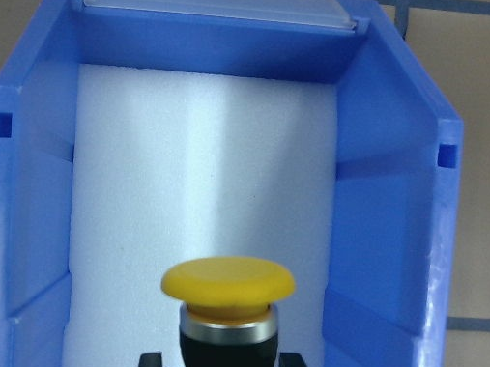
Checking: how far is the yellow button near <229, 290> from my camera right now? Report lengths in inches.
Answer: 5 in
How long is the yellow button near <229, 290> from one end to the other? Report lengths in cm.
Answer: 4 cm
